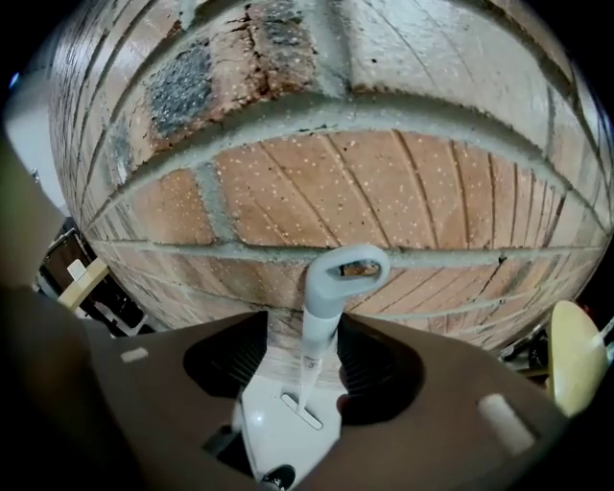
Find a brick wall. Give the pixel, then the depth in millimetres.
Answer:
(384, 182), 44 mm
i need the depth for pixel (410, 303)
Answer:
75 mm
